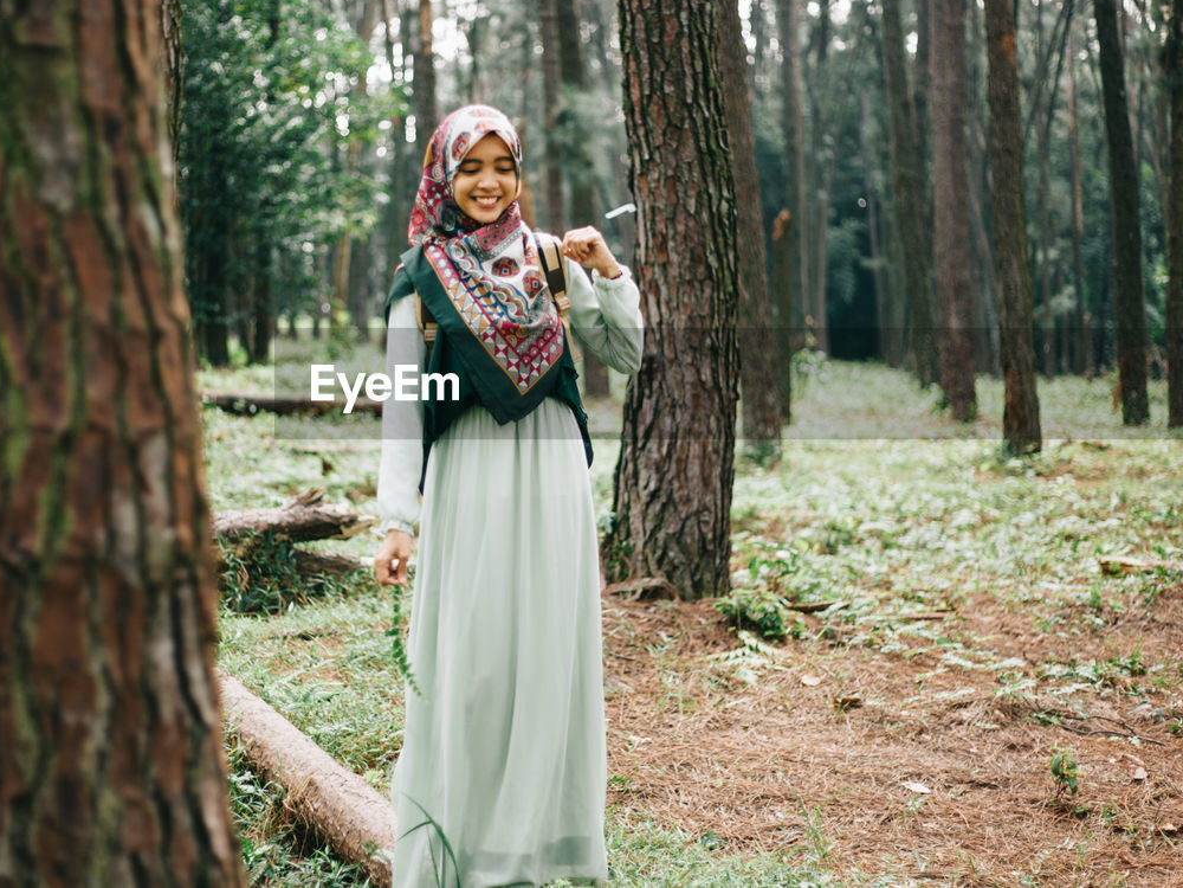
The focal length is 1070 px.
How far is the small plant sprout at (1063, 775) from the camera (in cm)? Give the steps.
Endpoints: (1060, 751), (1068, 798)
True size: about 15.7 cm
Size in the image = sqrt((1068 - 1060)^2 + (798 - 751)^2) = 48 px
Depth = focal length * true size / size in the image = 1070 * 15.7 / 48 = 350.0 cm
